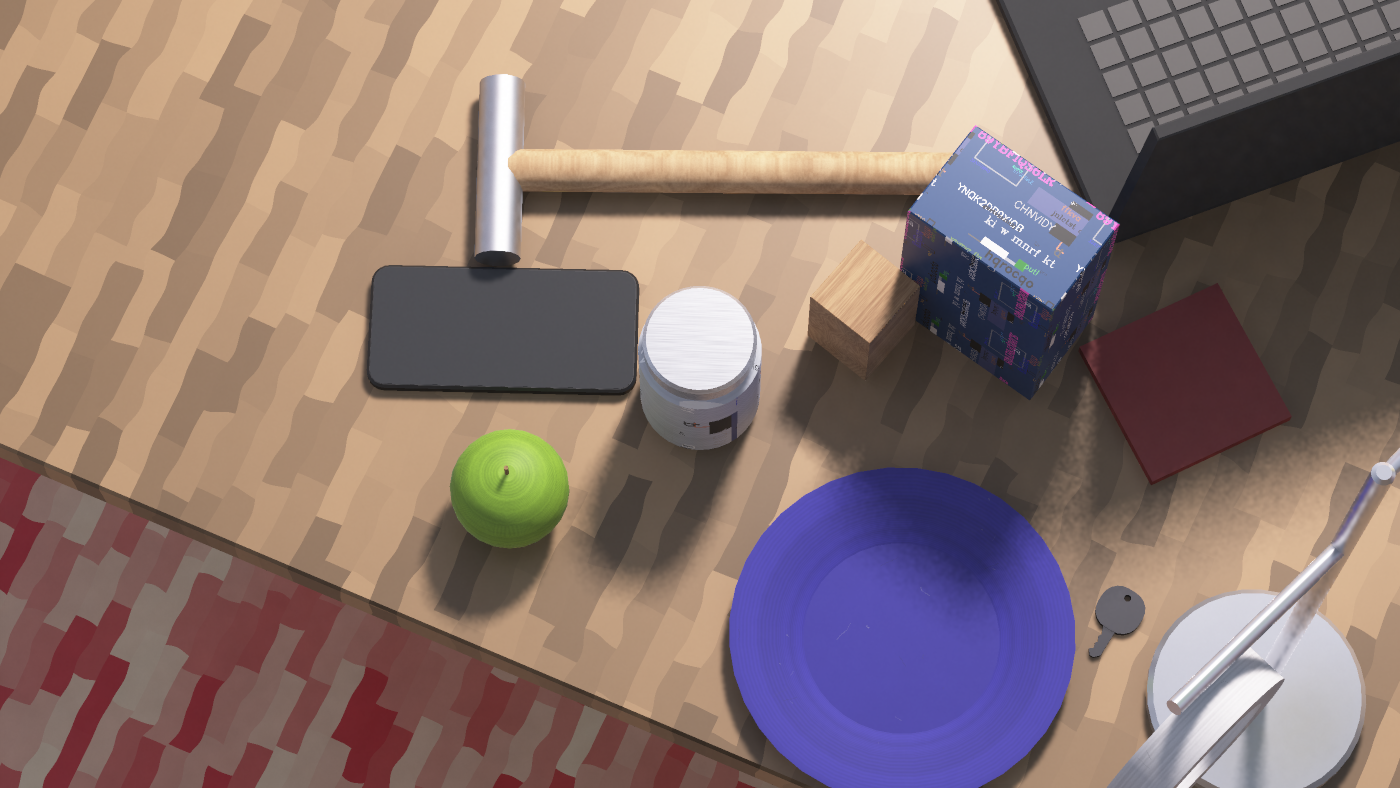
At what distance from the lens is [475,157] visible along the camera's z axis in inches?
89.24

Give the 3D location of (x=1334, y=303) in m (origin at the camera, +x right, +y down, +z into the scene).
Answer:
(0.370, -0.053, 2.237)

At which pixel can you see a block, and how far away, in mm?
(863, 310), 2165 mm

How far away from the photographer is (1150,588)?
7.165ft

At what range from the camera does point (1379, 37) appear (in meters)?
2.276

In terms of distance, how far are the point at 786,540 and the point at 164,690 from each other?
3.388 feet

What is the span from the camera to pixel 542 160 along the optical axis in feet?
7.345

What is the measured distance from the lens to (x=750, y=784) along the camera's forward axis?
3057 millimetres

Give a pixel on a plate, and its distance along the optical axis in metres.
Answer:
[902, 632], 2.172 metres

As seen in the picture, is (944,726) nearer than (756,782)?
Yes

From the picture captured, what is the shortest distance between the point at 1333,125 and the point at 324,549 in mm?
620

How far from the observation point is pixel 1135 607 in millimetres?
2177

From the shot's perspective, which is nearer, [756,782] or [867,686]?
[867,686]

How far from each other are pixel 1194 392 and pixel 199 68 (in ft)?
2.027

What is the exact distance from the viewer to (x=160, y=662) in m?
3.089

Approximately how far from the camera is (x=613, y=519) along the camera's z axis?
219.8 centimetres

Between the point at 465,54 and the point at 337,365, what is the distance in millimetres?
208

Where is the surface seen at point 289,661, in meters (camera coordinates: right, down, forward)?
(-0.330, 0.215, 3.089)
